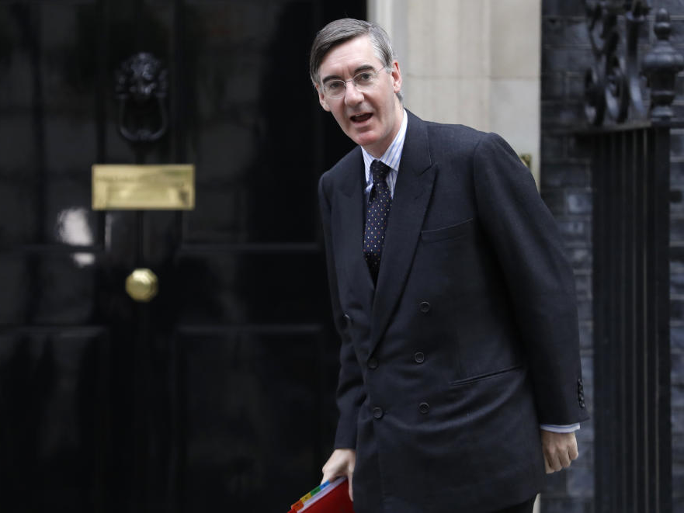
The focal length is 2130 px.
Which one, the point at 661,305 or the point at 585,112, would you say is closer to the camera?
the point at 661,305

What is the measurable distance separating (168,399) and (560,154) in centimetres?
191

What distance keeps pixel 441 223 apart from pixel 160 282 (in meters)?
4.11

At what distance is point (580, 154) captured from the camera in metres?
8.46

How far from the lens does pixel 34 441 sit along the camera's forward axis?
347 inches

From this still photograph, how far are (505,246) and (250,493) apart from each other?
4.30 metres

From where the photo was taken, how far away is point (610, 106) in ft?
25.3

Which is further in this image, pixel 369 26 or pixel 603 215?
pixel 603 215

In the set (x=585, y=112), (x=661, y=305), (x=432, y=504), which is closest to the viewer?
(x=432, y=504)

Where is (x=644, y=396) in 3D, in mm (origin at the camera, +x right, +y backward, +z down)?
(1038, -7320, 479)

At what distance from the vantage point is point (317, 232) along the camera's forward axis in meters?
8.87

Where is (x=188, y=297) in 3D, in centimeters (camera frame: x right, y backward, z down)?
(-64, -884, 17)

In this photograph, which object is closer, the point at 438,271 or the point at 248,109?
the point at 438,271

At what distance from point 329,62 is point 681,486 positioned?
4.20m

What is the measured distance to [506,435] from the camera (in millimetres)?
4789

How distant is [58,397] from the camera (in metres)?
8.81

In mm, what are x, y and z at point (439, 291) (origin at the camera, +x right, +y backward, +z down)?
(217, -4777, 78)

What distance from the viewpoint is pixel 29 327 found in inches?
347

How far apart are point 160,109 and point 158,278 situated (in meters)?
0.70

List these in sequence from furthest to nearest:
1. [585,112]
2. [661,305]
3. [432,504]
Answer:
1. [585,112]
2. [661,305]
3. [432,504]

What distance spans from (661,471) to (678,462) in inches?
59.1

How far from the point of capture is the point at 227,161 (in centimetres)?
880

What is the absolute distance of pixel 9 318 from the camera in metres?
8.82
